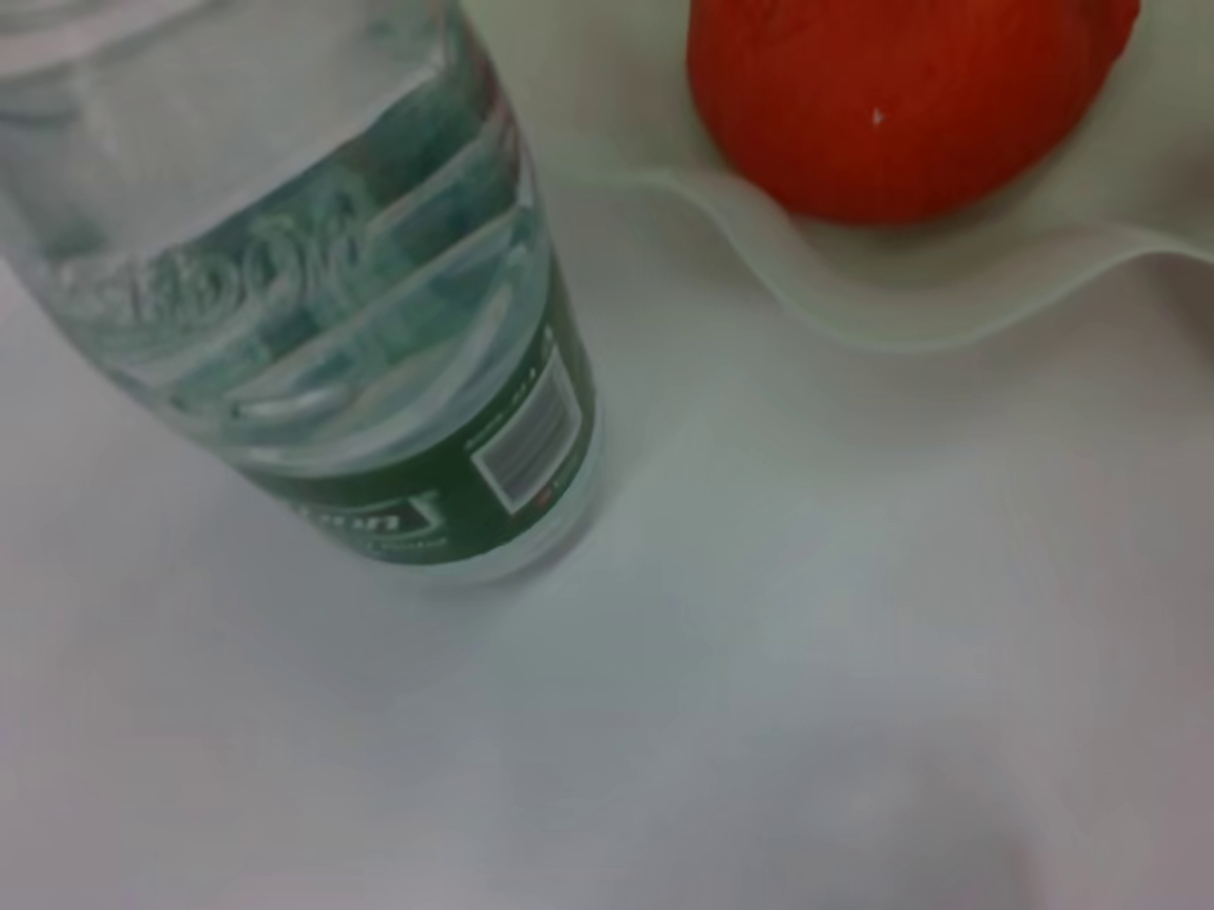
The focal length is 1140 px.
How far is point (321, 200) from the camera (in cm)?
11.5
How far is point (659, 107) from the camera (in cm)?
25.1
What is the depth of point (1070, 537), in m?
0.220
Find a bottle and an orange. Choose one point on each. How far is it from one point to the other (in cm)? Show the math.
Bottle: pixel (359, 321), depth ≈ 12.6 cm
Orange: pixel (892, 93), depth ≈ 19.7 cm
Gap across the image ≈ 8.9 cm
Depth gap = 19.7 - 12.6 = 7.1 cm
Total distance = sqrt(gap across the image^2 + depth gap^2) = sqrt(8.9^2 + 7.1^2) = 11.4 cm
